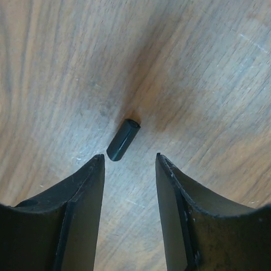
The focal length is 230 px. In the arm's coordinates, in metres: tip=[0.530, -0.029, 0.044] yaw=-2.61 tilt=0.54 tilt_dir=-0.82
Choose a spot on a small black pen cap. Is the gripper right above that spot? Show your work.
Small black pen cap: at (123, 139)
Going straight down, the gripper lands at: (133, 145)
Offset right in the picture ≈ -0.006 m
Offset up in the picture ≈ 0.008 m
Picture right, in the arm's axes = (cos(yaw), sin(yaw)) = (cos(-2.61), sin(-2.61)) = (-0.862, -0.507)
Picture up, in the arm's axes = (-sin(yaw), cos(yaw)) = (0.507, -0.862)
Move = offset right × picture right + offset up × picture up = -0.006 × (-0.862, -0.507) + 0.008 × (0.507, -0.862) = (0.009, -0.004) m
Target = tip + move = (0.530, -0.029) + (0.009, -0.004) = (0.539, -0.033) m
Length of the move = √(0.009² + (-0.004)²) = 0.010 m
Lined up (within 0.02 m)? 0.010 < 0.02, so yes
